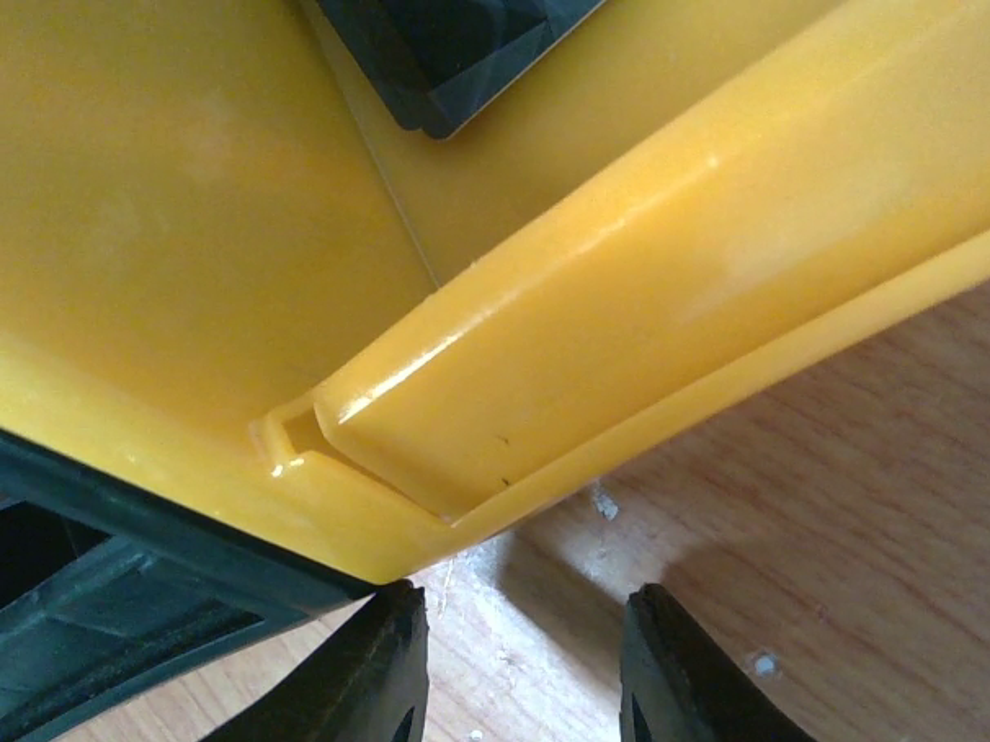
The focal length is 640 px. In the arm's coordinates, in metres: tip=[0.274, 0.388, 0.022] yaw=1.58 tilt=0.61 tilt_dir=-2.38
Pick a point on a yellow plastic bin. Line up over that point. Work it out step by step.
Yellow plastic bin: pixel (437, 388)
Where the gripper would land: (555, 588)
Error right in the image ≈ 0.008 m (measured parallel to the ground, though from here the point appears left of the landing spot)
Error up in the image ≈ 0.035 m
Image right, in the arm's axes = (cos(yaw), sin(yaw)) = (cos(1.58), sin(1.58)) = (-0.009, 1.000)
Image up, in the arm's axes = (-sin(yaw), cos(yaw)) = (-1.000, -0.009)
Move = error right * image right + error up * image up = 0.008 * (-0.009, 1.000) + 0.035 * (-1.000, -0.009) = (-0.035, 0.008) m
Target = tip + move = (0.274, 0.388) + (-0.035, 0.008) = (0.239, 0.396) m
Distance to move = sqrt((-0.035)^2 + 0.008^2) = 0.036 m
Lined up already (within 0.02 m)? 0.036 >= 0.02, so no
